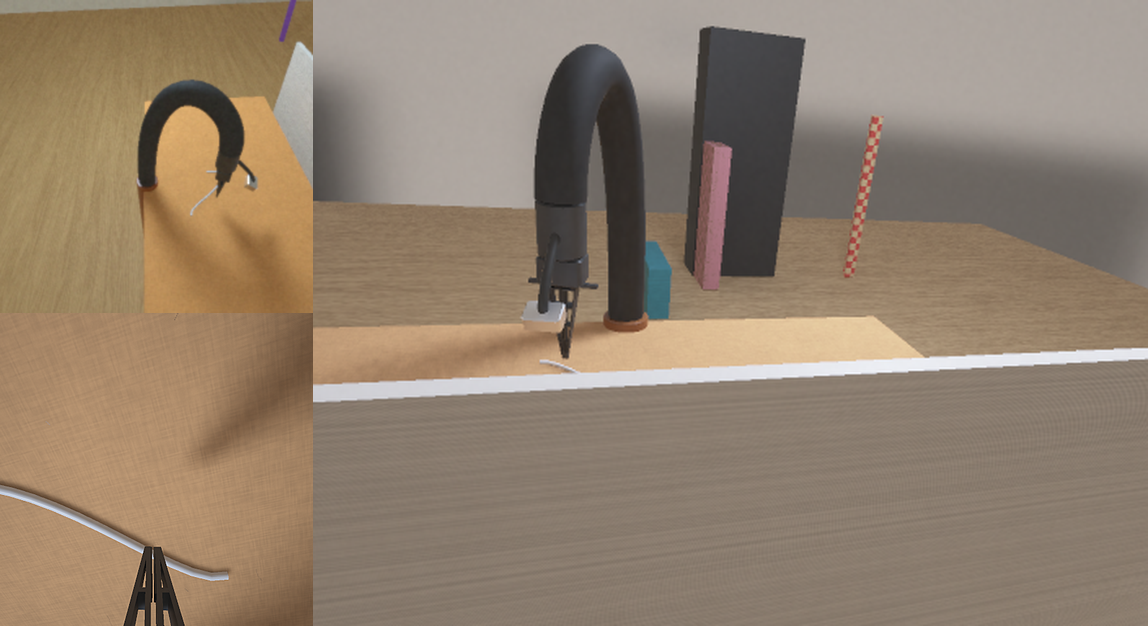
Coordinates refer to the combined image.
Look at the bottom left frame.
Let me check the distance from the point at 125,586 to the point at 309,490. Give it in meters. 0.17 meters
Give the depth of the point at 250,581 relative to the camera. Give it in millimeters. 221 millimeters
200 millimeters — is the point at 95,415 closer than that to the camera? yes
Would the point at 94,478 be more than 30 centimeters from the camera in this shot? no
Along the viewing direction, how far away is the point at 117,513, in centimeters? 19 centimeters
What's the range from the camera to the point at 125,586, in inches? 9 inches
